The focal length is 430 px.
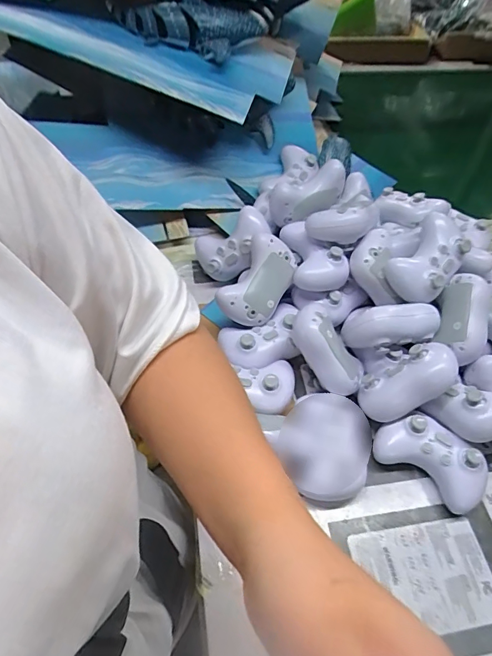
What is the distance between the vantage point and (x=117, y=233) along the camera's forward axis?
0.248 metres

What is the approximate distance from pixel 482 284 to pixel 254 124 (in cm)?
43.0

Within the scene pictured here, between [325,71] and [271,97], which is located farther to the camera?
[325,71]

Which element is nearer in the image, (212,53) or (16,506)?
(16,506)

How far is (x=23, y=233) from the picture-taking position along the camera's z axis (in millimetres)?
183

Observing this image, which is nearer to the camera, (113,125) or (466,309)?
(466,309)

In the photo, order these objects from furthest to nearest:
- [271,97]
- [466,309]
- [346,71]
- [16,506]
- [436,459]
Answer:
1. [346,71]
2. [271,97]
3. [466,309]
4. [436,459]
5. [16,506]

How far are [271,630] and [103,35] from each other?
0.723 meters

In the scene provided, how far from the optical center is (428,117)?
5.221 ft

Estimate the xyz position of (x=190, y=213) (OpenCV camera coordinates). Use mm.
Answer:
(-84, -174, 650)

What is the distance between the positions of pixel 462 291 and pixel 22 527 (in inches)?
19.87

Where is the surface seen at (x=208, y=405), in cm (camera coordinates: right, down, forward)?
(-2.1, 4.4, 23.9)

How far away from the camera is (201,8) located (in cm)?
61.6

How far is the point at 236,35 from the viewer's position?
2.150 feet

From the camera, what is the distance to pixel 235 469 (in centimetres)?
21.3

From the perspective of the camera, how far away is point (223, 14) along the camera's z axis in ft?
1.976

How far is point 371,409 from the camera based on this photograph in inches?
18.55

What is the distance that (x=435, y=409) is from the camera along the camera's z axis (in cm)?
46.9

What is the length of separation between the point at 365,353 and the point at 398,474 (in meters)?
0.140

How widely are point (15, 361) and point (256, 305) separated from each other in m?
0.368

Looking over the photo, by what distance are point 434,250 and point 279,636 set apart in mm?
460

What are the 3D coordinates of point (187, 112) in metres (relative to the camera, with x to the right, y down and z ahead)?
(-0.084, -0.310, 0.618)

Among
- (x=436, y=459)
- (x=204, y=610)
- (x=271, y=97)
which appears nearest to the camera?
(x=204, y=610)
